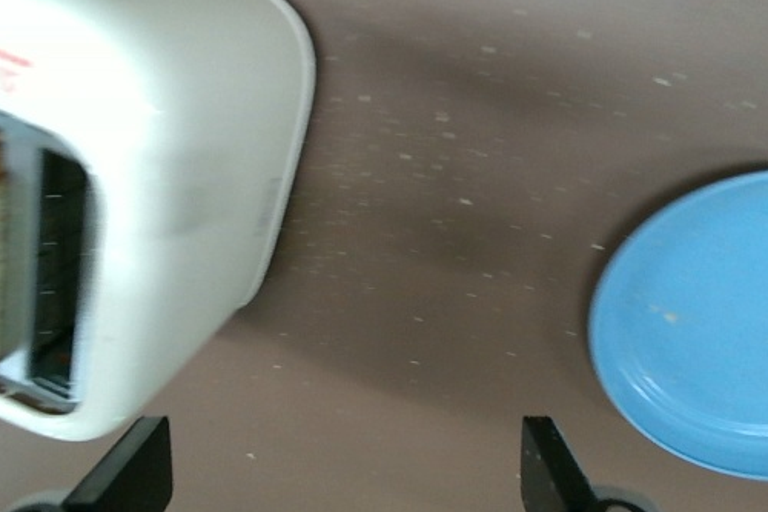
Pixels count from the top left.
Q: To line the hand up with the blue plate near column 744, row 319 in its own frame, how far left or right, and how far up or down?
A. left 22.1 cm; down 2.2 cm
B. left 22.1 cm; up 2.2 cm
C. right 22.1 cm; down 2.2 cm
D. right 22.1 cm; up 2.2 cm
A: C
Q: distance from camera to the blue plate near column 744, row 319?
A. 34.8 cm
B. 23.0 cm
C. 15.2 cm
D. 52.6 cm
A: A
